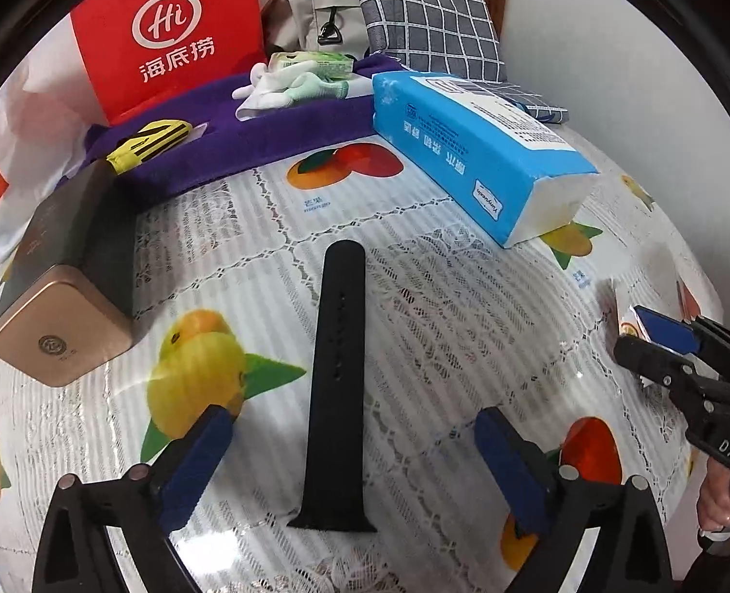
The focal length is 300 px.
**Question:** Of point column 336, row 290 and point column 381, row 83, which has the smaller depth? Return JSON.
**Answer:** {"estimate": "point column 336, row 290"}

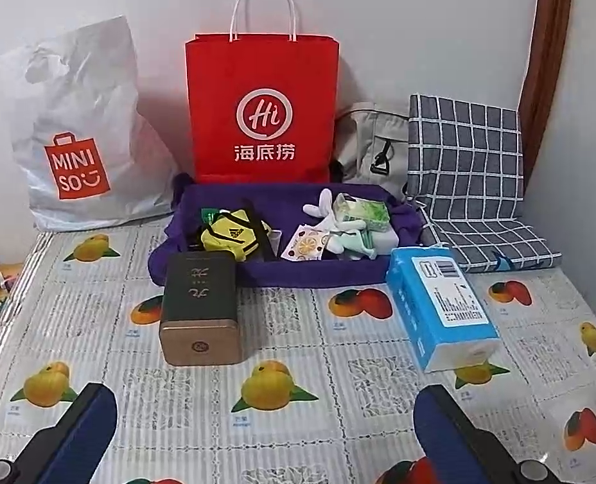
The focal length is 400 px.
**Question:** Of point column 455, row 208 and point column 291, row 384, which has the smaller depth? Return JSON.
**Answer:** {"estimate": "point column 291, row 384"}

